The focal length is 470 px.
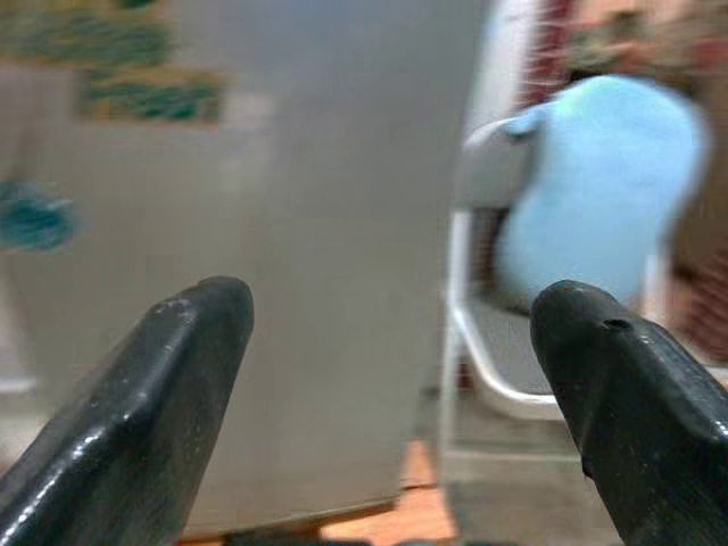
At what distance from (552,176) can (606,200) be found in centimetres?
10.6

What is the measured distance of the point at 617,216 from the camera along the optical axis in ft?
2.756

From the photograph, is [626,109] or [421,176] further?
[626,109]

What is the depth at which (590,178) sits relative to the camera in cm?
84.0

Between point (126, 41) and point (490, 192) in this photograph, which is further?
point (490, 192)

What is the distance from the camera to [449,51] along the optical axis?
0.397m

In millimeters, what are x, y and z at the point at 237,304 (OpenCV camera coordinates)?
(-26, 6, 91)

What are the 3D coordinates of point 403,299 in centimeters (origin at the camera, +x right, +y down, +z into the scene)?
(4.0, 3.2, 52.1)

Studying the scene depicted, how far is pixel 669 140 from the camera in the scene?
832 mm

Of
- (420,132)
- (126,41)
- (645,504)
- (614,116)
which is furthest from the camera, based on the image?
(614,116)

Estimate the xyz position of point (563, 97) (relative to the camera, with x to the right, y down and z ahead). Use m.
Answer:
(0.366, -0.324, 0.860)

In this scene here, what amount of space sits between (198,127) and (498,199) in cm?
65.2

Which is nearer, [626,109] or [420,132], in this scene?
[420,132]

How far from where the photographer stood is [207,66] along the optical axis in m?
0.351

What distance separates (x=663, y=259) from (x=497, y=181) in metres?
0.347

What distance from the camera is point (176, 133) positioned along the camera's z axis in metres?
0.371

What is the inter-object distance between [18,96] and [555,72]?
0.875m

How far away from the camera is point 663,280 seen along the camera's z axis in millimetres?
895

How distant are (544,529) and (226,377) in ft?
3.433

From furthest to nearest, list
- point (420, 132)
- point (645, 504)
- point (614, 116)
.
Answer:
point (614, 116), point (420, 132), point (645, 504)

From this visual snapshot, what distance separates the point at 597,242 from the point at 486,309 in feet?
0.771

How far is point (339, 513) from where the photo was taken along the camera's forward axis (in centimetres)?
72.0

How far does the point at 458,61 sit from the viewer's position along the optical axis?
1.325 feet
